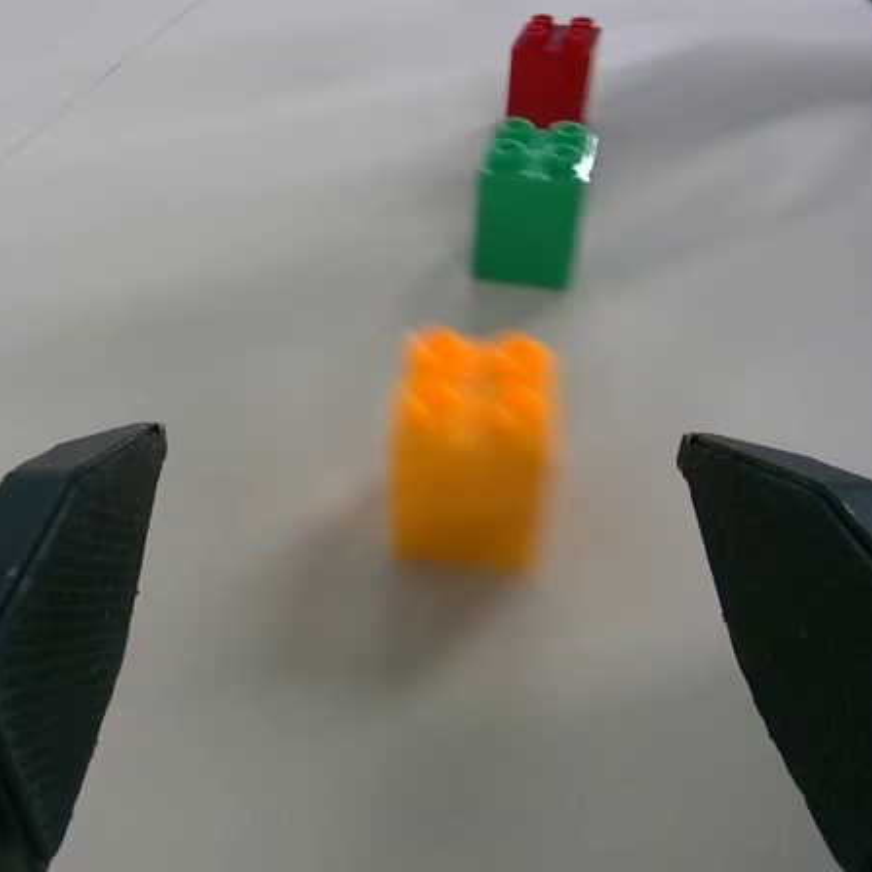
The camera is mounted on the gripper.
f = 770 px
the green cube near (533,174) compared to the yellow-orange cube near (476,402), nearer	The yellow-orange cube.
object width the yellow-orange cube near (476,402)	31mm.
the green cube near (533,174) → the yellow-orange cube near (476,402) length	110mm.
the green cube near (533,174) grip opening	31mm.
